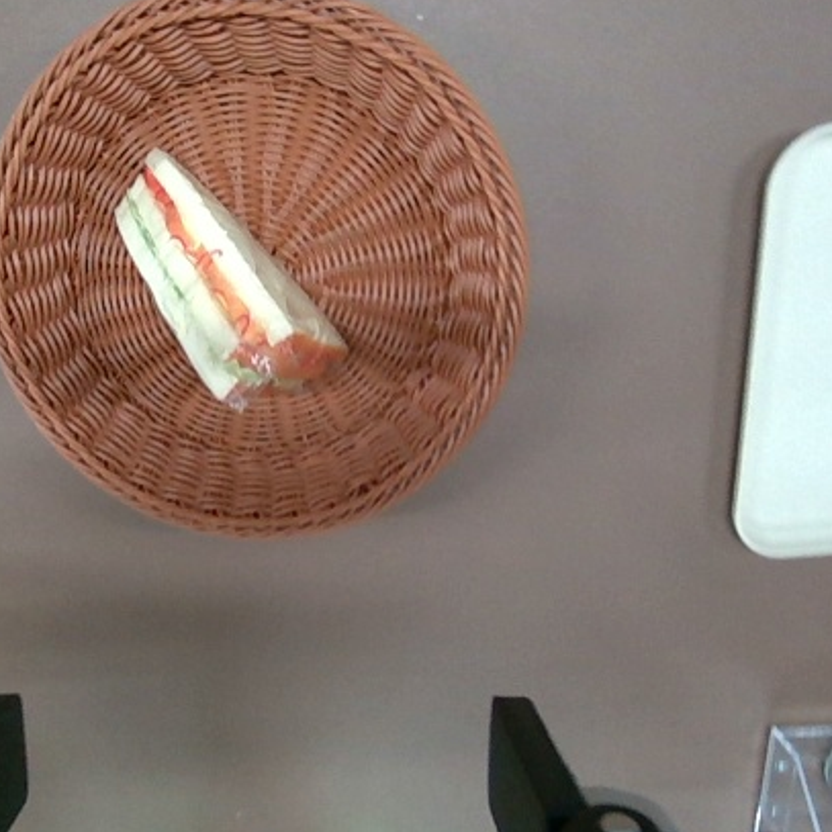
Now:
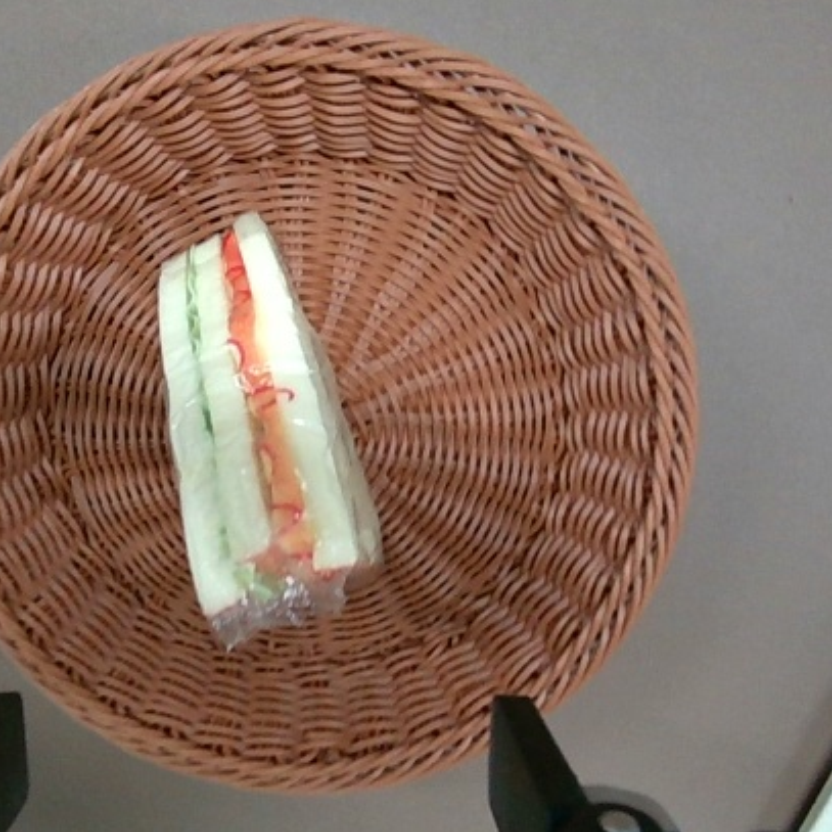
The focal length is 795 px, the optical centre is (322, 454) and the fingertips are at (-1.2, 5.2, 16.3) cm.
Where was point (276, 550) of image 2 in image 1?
[244, 345]
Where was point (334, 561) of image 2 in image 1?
[281, 335]
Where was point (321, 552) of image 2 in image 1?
[271, 334]
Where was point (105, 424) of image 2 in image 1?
[129, 336]
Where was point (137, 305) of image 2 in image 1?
[113, 246]
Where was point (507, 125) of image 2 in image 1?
[285, 11]
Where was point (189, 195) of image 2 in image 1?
[110, 156]
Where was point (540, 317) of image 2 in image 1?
[382, 129]
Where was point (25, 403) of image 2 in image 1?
[72, 344]
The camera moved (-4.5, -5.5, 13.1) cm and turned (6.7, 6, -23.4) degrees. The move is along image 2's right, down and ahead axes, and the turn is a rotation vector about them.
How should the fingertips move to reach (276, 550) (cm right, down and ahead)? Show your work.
Same point in image 1: (244, 345)
Lens distortion: small
Without the rotation = (244, 345) rotated by (-6.7, -6, 23.4) degrees = (194, 397)
Disparity in y = 397 - 550 = -153 px
Pixels from centre = 397 - 454 = -57 px
Depth = (focal length * move down - pixels from centre * move ahead) / disparity = (795 * (-5.5) - (-57) * 13.1) / (-153) = (-4372.5 - (-746.7)) / (-153) = -3625.8 / (-153) = 23.7 cm
Right of the camera = (x - centre x) * depth / focal length = (276 - 322) * 23.7 / 795 = -1.4 cm
Down from the camera = (y - centre y) * depth / focal length = (550 - 454) * 23.7 / 795 = 2.9 cm
From the fingertips = (right, down, depth) - fingertips = (-1.4, 2.9, 23.7) - (-1.2, 5.2, 16.3) = (-0.2, -2.3, 7.4) cm
If I closed now, would that point be between the fingertips? no
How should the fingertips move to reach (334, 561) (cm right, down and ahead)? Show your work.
Same point in image 1: (281, 335)
Lens distortion: small
Without the rotation = (281, 335) rotated by (-6.7, -6, 23.4) degrees = (232, 403)
Disparity in y = 403 - 561 = -158 px
Pixels from centre = 403 - 454 = -51 px
Depth = (focal length * move down - pixels from centre * move ahead) / disparity = (795 * (-5.5) - (-51) * 13.1) / (-158) = (-4372.5 - (-668.1)) / (-158) = -3704.4 / (-158) = 23.4 cm
Right of the camera = (x - centre x) * depth / focal length = (334 - 322) * 23.4 / 795 = 0.4 cm
Down from the camera = (y - centre y) * depth / focal length = (561 - 454) * 23.4 / 795 = 3.1 cm
From the fingertips = (right, down, depth) - fingertips = (0.4, 3.1, 23.4) - (-1.2, 5.2, 16.3) = (1.6, -2.1, 7.1) cm
If I closed now, would that point be between the fingertips? no
